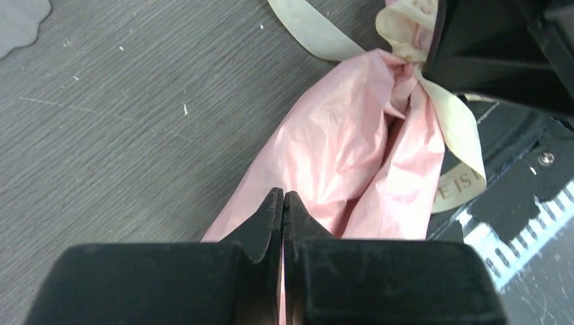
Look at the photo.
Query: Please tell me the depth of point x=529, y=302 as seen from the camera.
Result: 0.226 metres.
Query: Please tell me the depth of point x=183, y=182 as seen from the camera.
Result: 0.197 metres.
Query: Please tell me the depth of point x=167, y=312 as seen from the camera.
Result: 0.030 metres.
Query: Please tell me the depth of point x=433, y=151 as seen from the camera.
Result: 0.160 metres.
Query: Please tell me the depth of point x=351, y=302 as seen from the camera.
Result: 0.030 metres.
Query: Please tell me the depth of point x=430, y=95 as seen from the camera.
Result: 0.156 metres.
